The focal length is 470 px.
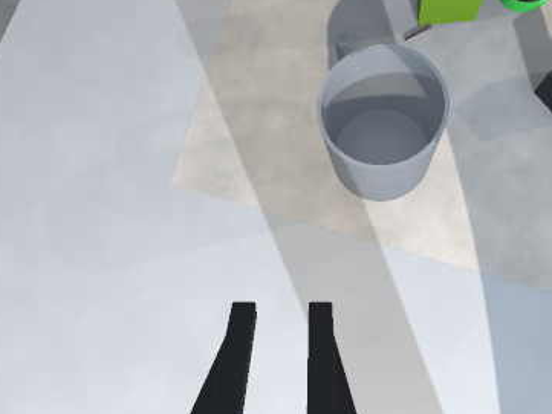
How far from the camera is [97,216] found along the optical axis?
0.463 metres

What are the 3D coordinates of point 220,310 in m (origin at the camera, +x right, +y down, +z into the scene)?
(-0.048, 0.094, 0.420)

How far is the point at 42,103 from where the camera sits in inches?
19.62

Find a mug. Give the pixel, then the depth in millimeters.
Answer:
[381,118], 414 millimeters

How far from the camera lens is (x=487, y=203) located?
0.386m

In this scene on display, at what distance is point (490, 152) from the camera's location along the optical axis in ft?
1.288

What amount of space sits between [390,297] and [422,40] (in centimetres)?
23.3

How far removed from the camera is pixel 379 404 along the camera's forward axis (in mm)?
377

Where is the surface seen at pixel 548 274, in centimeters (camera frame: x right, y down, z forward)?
(22.3, 5.5, 36.5)

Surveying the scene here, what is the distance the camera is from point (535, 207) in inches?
14.83

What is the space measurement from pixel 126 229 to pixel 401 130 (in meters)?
0.271

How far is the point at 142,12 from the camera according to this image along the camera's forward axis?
0.492 m

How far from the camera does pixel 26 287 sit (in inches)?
18.31
